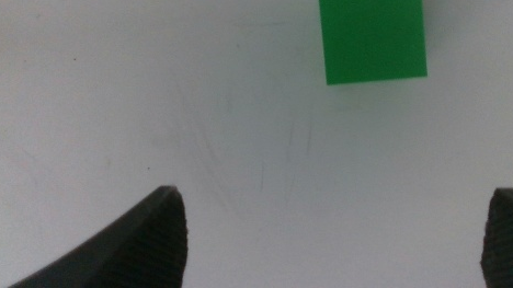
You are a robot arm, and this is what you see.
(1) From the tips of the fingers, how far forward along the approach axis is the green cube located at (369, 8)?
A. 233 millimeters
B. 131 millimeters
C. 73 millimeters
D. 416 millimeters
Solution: B
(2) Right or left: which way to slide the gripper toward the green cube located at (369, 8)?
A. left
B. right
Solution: B
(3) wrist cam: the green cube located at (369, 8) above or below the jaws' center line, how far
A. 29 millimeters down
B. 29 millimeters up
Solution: B
